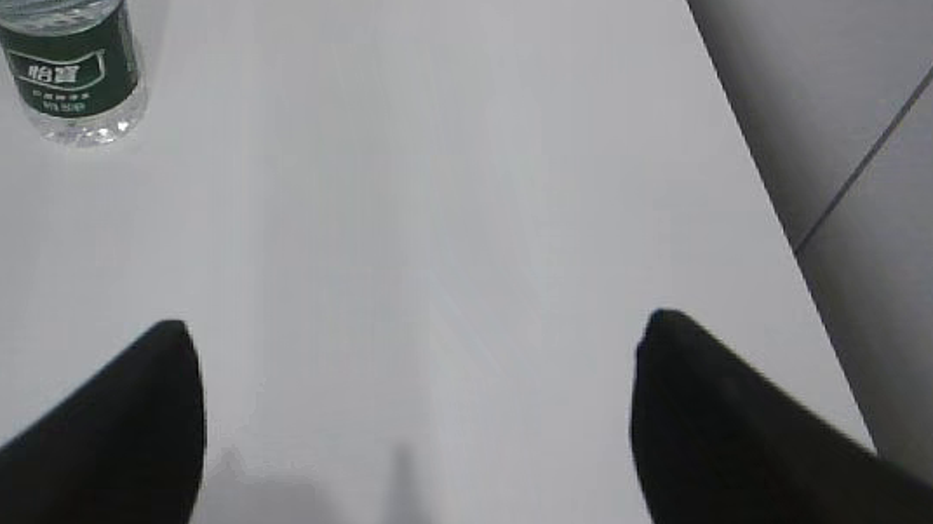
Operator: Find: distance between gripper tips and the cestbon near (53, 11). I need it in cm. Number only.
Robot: 29.9
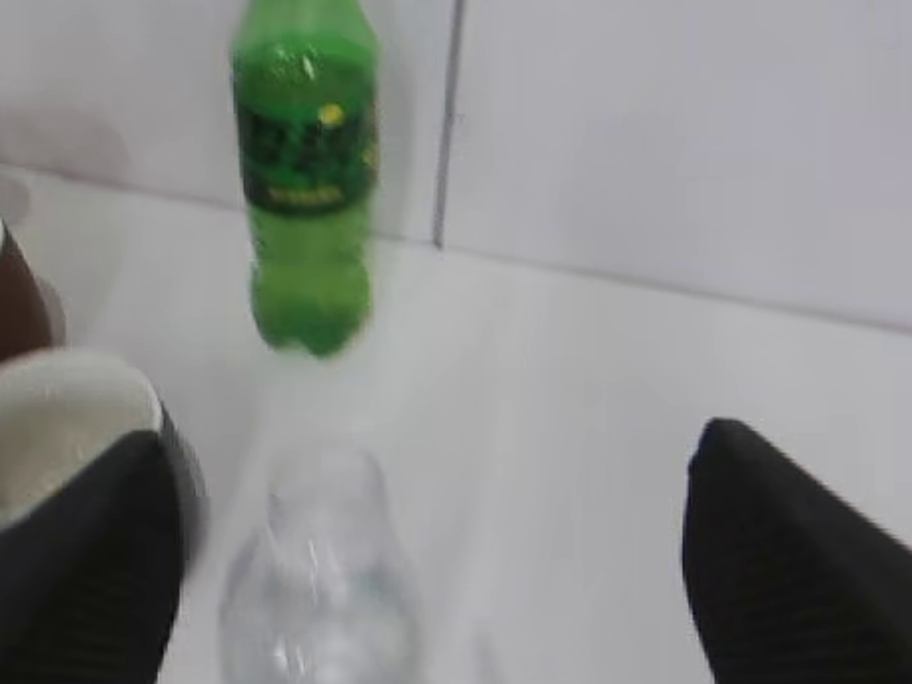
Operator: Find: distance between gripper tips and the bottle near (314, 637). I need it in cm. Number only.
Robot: 12.6
